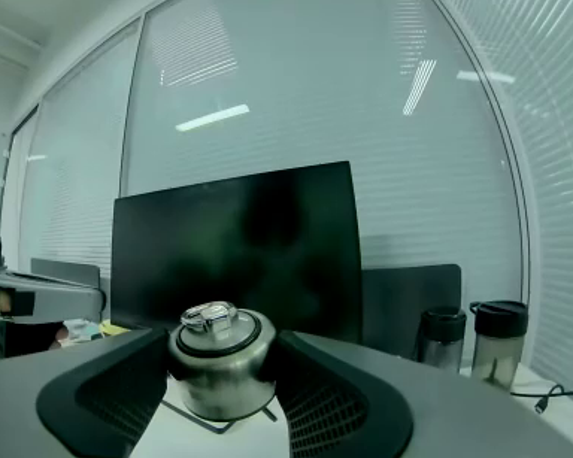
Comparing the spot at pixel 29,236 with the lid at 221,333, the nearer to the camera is the lid at 221,333.
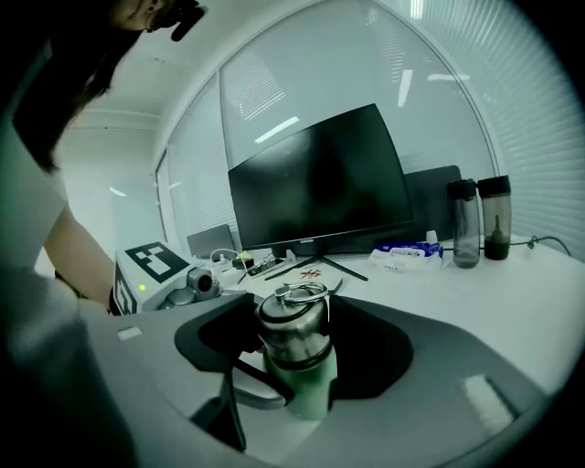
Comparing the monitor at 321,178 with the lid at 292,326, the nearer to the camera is the lid.
